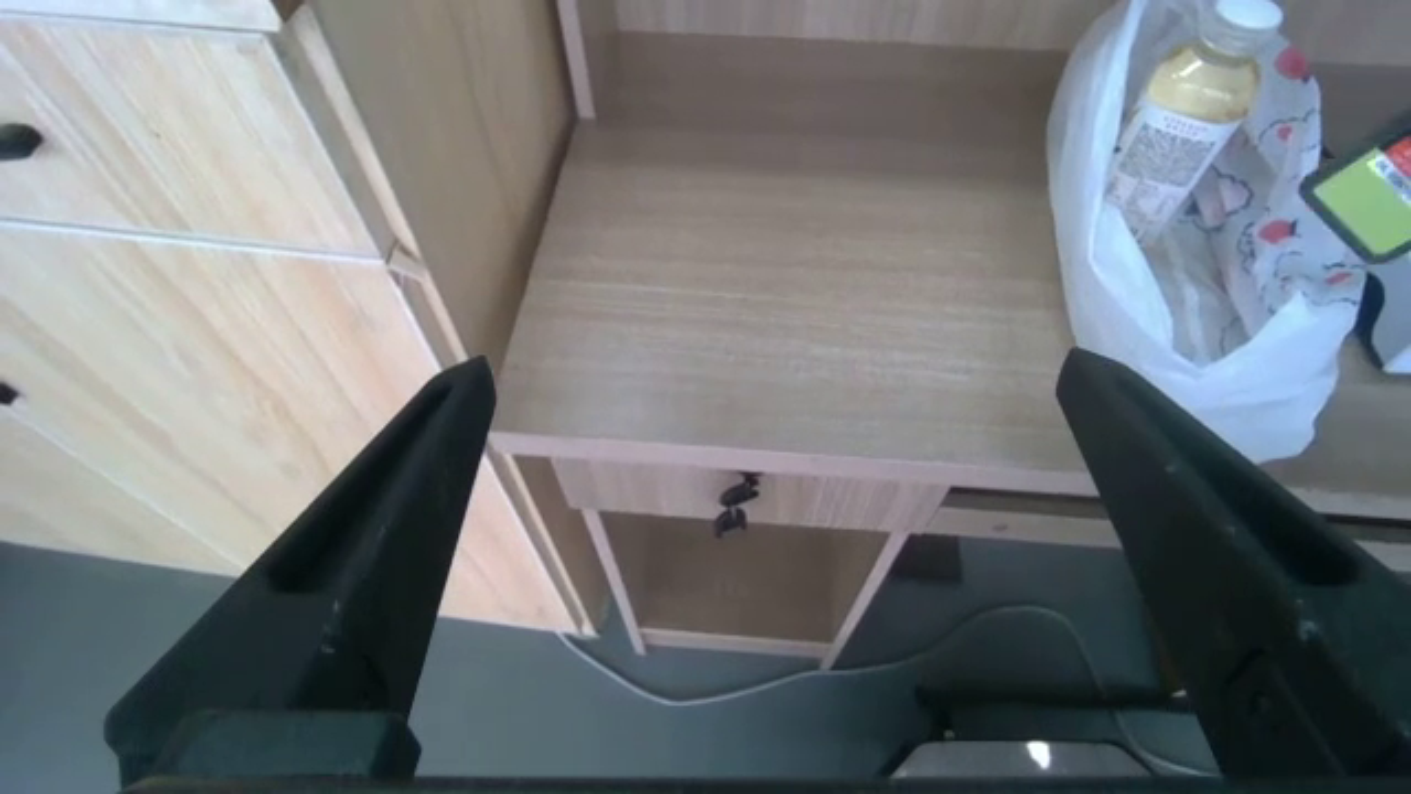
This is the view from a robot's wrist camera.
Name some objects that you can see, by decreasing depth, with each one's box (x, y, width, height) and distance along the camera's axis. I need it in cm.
light wood drawer cabinet: [553, 459, 393, 73], 56.6 cm
white plastic bag: [1047, 0, 318, 461], 50.0 cm
clear plastic bottle: [1107, 0, 176, 245], 45.8 cm
light wood drawer cabinet: [0, 18, 390, 238], 35.5 cm

